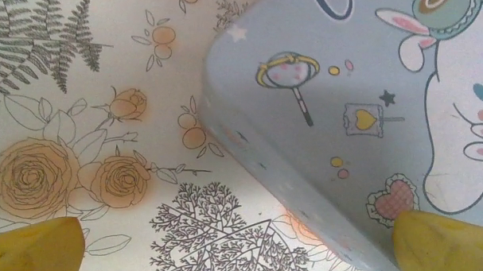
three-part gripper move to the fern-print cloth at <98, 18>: 0.08 meters left; 0.05 meters up; 0.11 meters forward.
